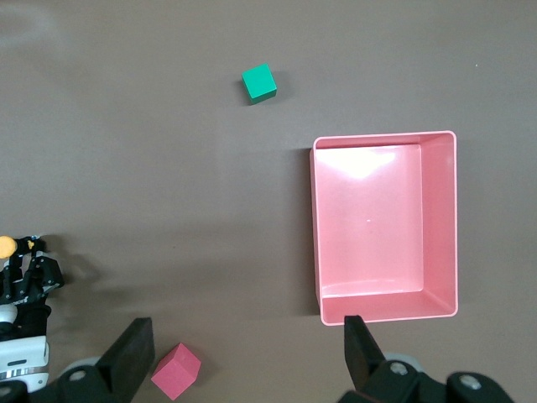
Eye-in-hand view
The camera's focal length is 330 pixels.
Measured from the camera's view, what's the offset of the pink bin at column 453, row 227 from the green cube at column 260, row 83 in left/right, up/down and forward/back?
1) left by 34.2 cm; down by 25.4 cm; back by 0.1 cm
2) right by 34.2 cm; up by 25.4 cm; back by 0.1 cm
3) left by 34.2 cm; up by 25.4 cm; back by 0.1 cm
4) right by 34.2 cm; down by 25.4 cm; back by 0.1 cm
4) right by 34.2 cm; down by 25.4 cm; back by 0.1 cm
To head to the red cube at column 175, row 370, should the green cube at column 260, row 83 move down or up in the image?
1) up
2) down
2) down
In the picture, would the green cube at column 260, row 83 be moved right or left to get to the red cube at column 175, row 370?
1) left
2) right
1) left
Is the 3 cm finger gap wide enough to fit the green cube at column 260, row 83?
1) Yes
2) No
2) No
